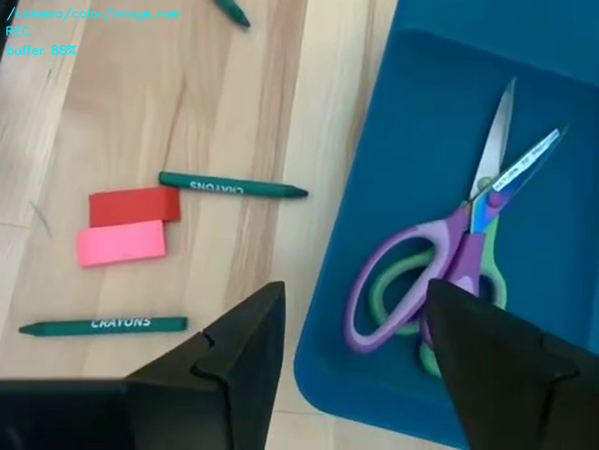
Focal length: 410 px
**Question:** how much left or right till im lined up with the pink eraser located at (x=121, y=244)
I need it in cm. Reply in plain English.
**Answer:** Just about 12.1 centimetres left.

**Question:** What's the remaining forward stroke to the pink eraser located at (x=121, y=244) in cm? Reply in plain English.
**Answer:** About 11.3 centimetres along the axis.

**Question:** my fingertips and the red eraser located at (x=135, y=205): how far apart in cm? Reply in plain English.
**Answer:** 17.1 centimetres away.

